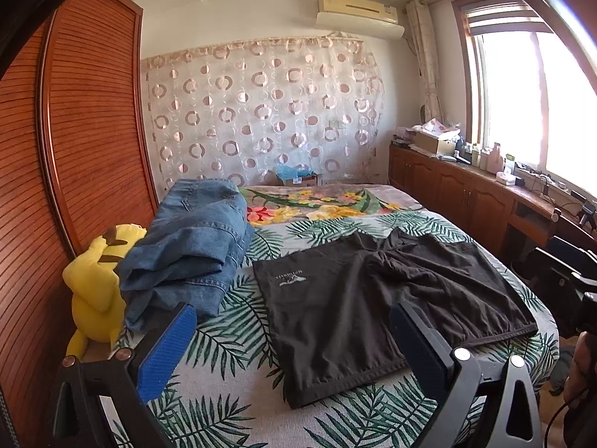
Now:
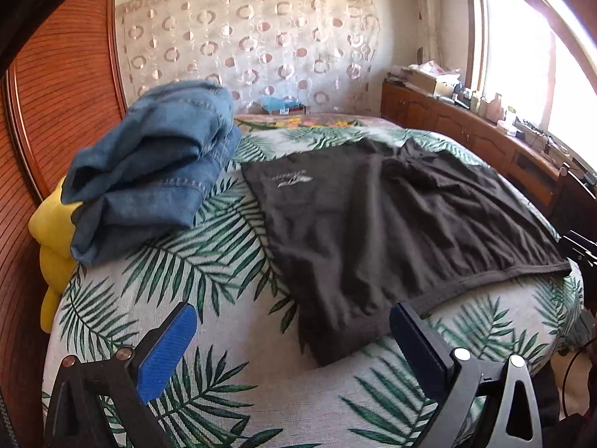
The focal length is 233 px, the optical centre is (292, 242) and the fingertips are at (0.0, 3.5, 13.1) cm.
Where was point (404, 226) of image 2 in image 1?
[368, 317]
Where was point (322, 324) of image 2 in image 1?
[293, 386]
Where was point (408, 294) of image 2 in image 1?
[358, 370]
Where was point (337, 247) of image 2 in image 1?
[313, 335]
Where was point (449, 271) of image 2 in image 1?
[396, 351]
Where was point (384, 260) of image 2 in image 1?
[345, 344]
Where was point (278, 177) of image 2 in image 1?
[280, 277]
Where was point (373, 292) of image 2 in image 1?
[331, 367]
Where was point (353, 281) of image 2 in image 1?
[319, 360]
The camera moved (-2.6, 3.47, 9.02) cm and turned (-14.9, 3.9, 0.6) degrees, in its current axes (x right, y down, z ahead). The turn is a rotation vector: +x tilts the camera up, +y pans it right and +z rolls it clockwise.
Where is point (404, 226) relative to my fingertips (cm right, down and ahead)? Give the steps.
In image 1: (368, 317)
Lens distortion: small
With the camera's turn undone = (368, 317) rotated by (14.9, -3.9, -0.6) degrees = (348, 253)
Parallax in x = 348 − 404 = -56 px
Pixels from centre = 348 − 292 = 56 px
Depth = (focal length × move right − pixels from centre × move ahead) ÷ parallax = (233 × (-2.6) − 56 × 9.02) ÷ (-56) = (-605.8 − 505.12) ÷ (-56) = -1110.92 ÷ (-56) = 19.8 cm
Right of the camera ≈ 10.3 cm
Down from the camera ≈ -1.5 cm
From the fingertips = (right, down, depth) − fingertips = (10.3, -1.5, 19.8) − (0.0, 3.5, 13.1) = (10.3, -5.0, 6.7) cm
Would the fingertips close on that exact spot? no
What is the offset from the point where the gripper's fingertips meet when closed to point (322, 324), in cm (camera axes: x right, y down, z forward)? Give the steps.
In image 1: (293, 386)
Lens distortion: significant, but it mostly cancels in the depth
With the camera's turn undone = (293, 386) rotated by (14.9, -3.9, -0.6) degrees = (279, 313)
Parallax in x = 279 − 322 = -43 px
Pixels from centre = 279 − 292 = -13 px
Depth = (focal length × move right − pixels from centre × move ahead) ÷ parallax = (233 × (-2.6) − (-13) × 9.02) ÷ (-43) = (-605.8 − (-117.26)) ÷ (-43) = -488.54 ÷ (-43) = 11.4 cm
Right of the camera ≈ 1.5 cm
Down from the camera ≈ 4.2 cm
From the fingertips = (right, down, depth) − fingertips = (1.5, 4.2, 11.4) − (0.0, 3.5, 13.1) = (1.5, 0.7, -1.7) cm
Would the fingertips close on that exact spot? yes
